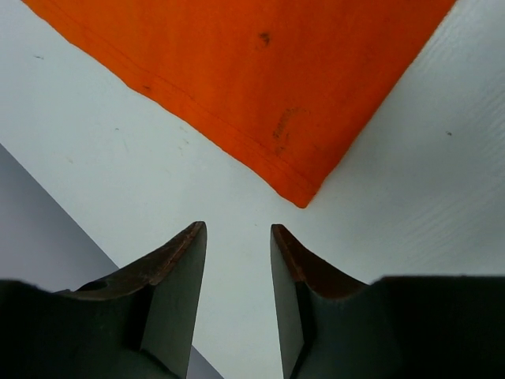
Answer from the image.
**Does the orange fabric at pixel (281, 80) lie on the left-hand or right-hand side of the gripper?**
right

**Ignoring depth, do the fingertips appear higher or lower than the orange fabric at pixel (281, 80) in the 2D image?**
lower

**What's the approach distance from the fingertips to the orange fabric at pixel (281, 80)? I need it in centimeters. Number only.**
7.4

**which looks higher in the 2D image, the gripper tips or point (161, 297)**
the gripper tips

